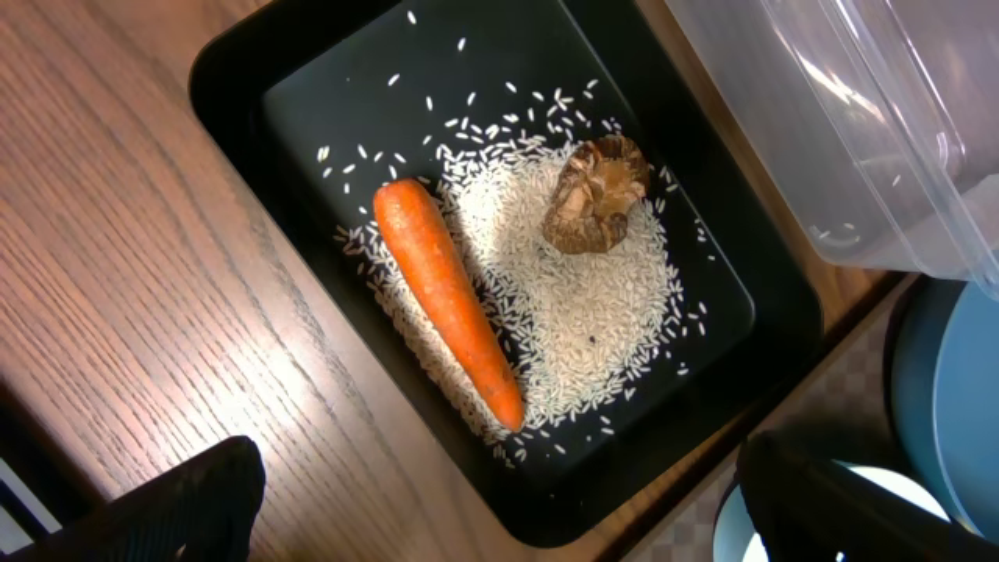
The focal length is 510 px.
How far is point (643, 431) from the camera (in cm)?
27.2
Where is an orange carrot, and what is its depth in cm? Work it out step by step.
Position in the image: (408, 216)
Endpoints: (391, 185), (513, 429)
Apparent size = sqrt((513 - 391)^2 + (429 - 185)^2) = 273 px
Physical size: about 13.2 cm
Distance from the camera = focal length * physical size / apparent size = 510 * 13.2 / 273 = 24.7 cm
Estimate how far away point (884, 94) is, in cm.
18.4
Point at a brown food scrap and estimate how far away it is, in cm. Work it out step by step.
Position in the image: (601, 186)
Endpoints: (569, 253), (625, 138)
Apparent size = sqrt((625 - 569)^2 + (253 - 138)^2) = 128 px
Physical size: about 6.2 cm
Distance from the camera = focal length * physical size / apparent size = 510 * 6.2 / 128 = 24.7 cm
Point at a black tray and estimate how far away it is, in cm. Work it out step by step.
Position in the image: (283, 106)
Endpoints: (351, 320), (681, 83)
Apparent size = sqrt((681 - 351)^2 + (320 - 83)^2) = 406 px
Physical size: about 19.4 cm
Distance from the camera = focal length * physical size / apparent size = 510 * 19.4 / 406 = 24.4 cm
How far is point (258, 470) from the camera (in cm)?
9.5
